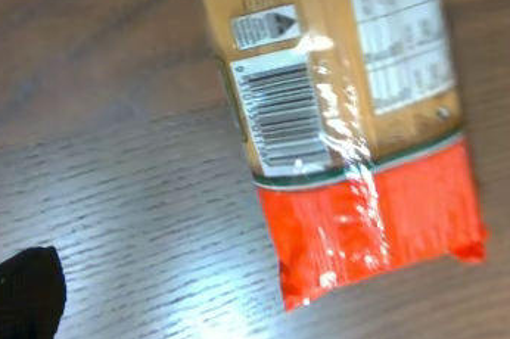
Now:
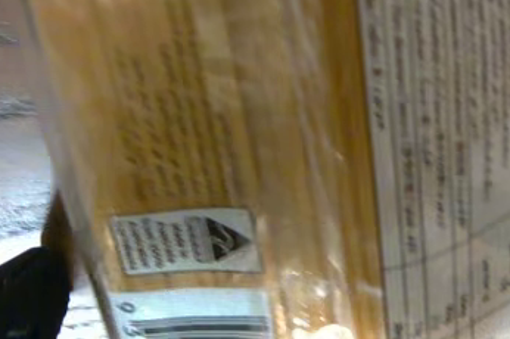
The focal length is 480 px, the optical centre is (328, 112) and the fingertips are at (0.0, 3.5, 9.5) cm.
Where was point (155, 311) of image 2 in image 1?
[253, 69]
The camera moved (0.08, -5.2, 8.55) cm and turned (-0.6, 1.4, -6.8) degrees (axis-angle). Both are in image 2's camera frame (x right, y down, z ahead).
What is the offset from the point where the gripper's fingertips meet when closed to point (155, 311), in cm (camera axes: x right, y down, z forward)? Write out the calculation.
Same point in image 1: (253, 69)
Lens distortion: small
With the camera's turn undone = (253, 69) rotated by (0.6, -1.4, 6.8) degrees = (247, 54)
Shift in y = 54 − 311 = -257 px
Pixels from centre = 54 − 112 = -58 px
Depth = (focal length × move down − pixels from centre × move ahead) ÷ shift = (480 × (-5.2) − (-58) × 8.55) ÷ (-257) = (-2496 − (-495.9)) ÷ (-257) = -2000.1 ÷ (-257) = 7.8 cm
Right of the camera = (x − centre x) × depth ÷ focal length = (155 − 328) × 7.8 ÷ 480 = -2.8 cm
Down from the camera = (y − centre y) × depth ÷ focal length = (311 − 112) × 7.8 ÷ 480 = 3.2 cm
Offset = (right, down, depth) − fingertips = (-2.8, 3.2, 7.8) − (0.0, 3.5, 9.5) = (-2.8, -0.3, -1.7) cm
Between the fingers? maybe
